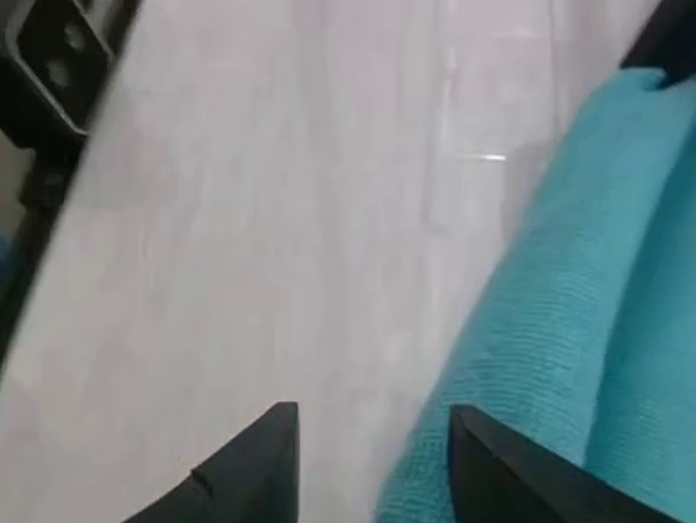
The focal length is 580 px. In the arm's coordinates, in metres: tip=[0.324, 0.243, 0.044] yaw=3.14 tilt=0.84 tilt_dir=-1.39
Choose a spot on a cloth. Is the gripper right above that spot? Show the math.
Cloth: at (675, 340)
Where the gripper would land: (398, 481)
Offset right in the picture: about 0.078 m
Offset up in the picture: about 0.035 m
Picture right, in the arm's axes = (cos(yaw), sin(yaw)) = (cos(3.14), sin(3.14)) = (-1.000, 0.002)
Picture up, in the arm's axes = (-sin(yaw), cos(yaw)) = (-0.002, -1.000)
Move = offset right * picture right + offset up * picture up = 0.078 * (-1.000, 0.002) + 0.035 * (-0.002, -1.000) = (-0.078, -0.035) m
Goal = tip + move = (0.324, 0.243) + (-0.078, -0.035) = (0.246, 0.208) m
Distance to move = sqrt((-0.078)^2 + (-0.035)^2) = 0.085 m
Lined up (within 0.02 m)? 0.085 >= 0.02, so no
